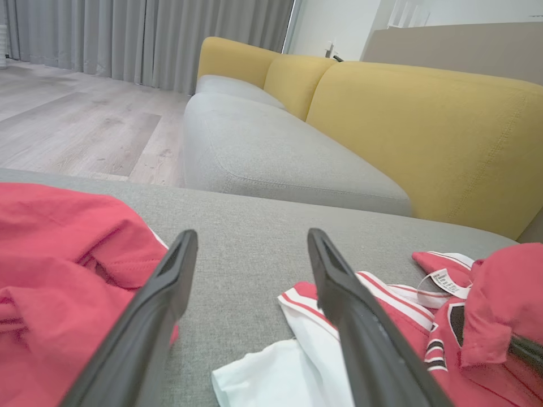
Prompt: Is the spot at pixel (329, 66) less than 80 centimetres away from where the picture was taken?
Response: No

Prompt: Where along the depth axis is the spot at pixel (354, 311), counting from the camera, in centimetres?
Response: 7.0 centimetres

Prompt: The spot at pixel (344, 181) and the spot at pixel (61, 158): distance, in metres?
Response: 1.162 metres

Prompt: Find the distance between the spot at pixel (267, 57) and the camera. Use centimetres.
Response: 256.1 centimetres

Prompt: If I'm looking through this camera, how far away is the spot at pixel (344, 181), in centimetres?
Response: 68.7 centimetres

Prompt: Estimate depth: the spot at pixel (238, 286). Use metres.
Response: 0.221 metres

